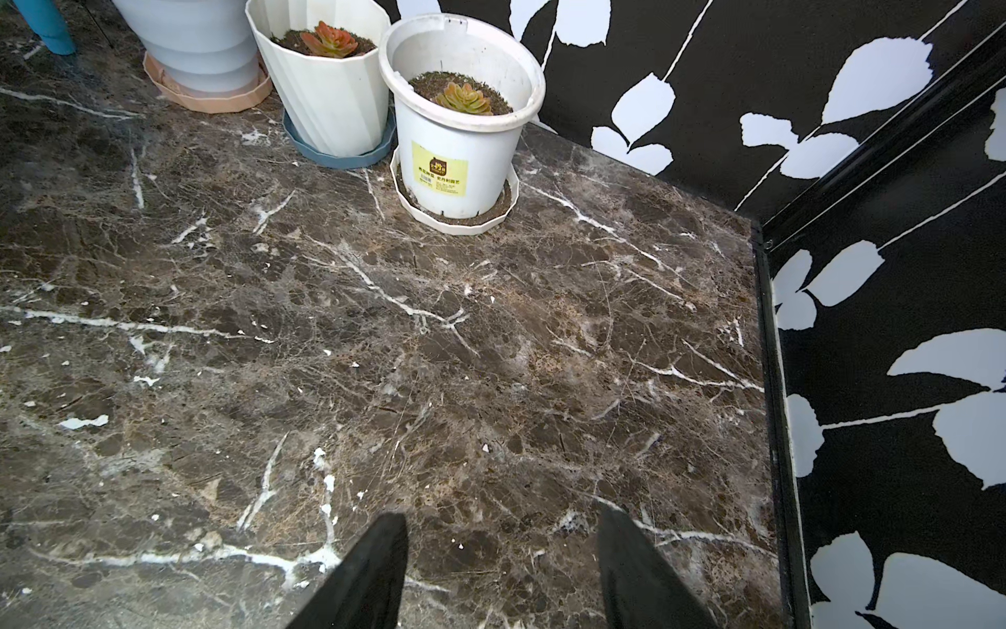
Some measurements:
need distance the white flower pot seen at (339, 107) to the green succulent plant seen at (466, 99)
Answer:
I get 137 millimetres.
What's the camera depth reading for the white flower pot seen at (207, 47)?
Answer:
I'd say 380 millimetres.
